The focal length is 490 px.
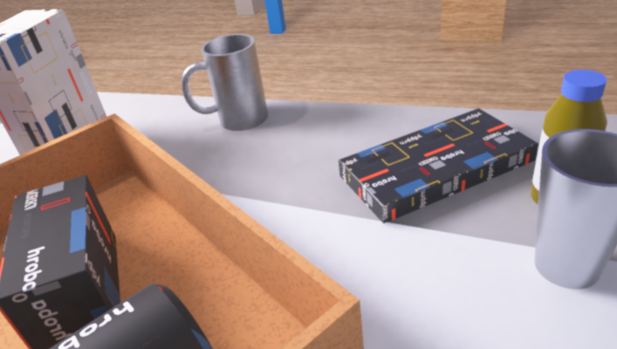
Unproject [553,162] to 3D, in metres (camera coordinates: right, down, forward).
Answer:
(0.183, -0.009, 0.371)

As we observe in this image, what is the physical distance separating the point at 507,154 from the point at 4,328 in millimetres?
484

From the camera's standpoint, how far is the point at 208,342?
0.30 metres

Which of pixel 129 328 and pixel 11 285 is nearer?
pixel 129 328

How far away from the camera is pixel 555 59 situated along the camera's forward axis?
2.25 metres

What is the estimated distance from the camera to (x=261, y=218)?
49.1cm

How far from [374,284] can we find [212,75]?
1.096 feet

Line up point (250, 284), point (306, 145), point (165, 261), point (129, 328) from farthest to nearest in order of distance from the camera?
1. point (306, 145)
2. point (165, 261)
3. point (250, 284)
4. point (129, 328)

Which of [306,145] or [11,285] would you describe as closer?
[11,285]

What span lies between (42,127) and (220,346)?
13.80 inches

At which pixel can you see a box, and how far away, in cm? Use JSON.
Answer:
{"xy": [34, 78], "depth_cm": 53.8}

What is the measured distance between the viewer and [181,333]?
0.959ft

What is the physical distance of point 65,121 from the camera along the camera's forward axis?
58.7 cm

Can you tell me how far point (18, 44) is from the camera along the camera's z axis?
1.689ft

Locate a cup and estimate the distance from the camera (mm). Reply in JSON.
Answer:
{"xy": [585, 207], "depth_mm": 329}

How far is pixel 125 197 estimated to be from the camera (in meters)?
0.54

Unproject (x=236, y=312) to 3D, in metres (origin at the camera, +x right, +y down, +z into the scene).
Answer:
(-0.058, 0.112, 0.398)

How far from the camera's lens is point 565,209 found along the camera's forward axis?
0.34 m

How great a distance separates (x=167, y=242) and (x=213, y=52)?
271mm
